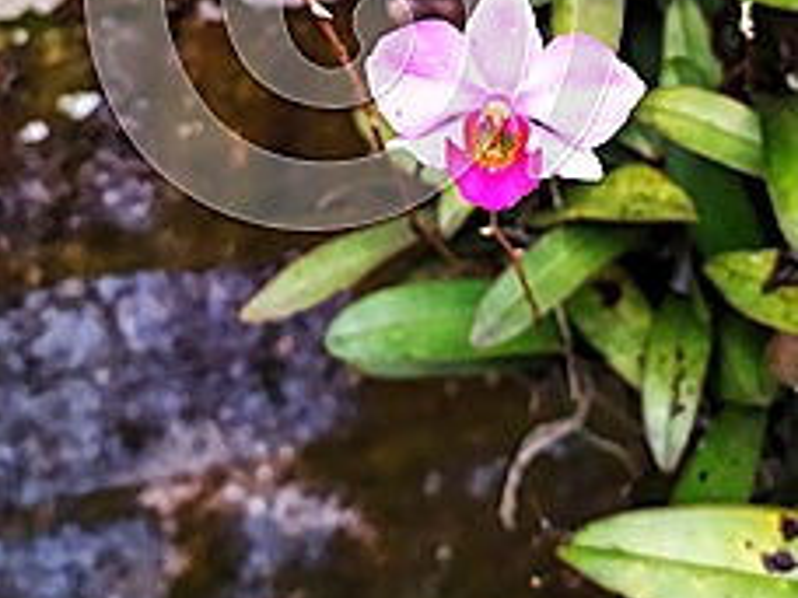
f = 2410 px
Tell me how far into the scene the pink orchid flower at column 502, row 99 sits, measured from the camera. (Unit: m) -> 0.451
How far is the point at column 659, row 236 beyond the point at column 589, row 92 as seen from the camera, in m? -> 0.213
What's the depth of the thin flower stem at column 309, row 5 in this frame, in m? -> 0.472
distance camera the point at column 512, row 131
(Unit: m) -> 0.452
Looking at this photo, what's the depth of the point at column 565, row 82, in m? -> 0.451
